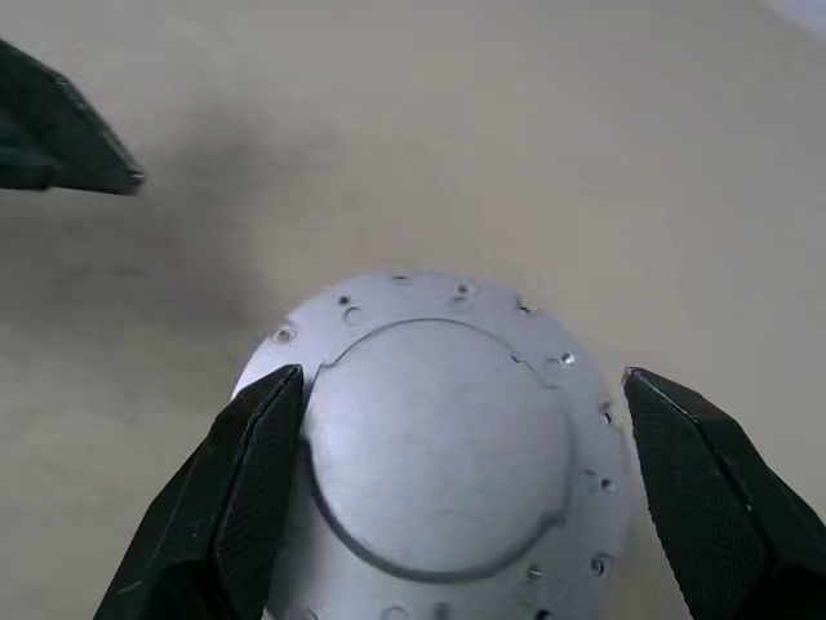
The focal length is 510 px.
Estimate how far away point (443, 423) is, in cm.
9.6
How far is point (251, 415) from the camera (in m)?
0.082
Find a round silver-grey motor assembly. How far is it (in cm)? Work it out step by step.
Location: (460, 490)
Opposite edges: (306, 446), (626, 446)
Size in the image = 626 − 306 = 320 px
Physical size ≈ 6.2 cm
Depth = focal length × physical size ÷ size in the image = 510 × 6.2 ÷ 320 = 9.9 cm
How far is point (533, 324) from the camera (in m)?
0.108
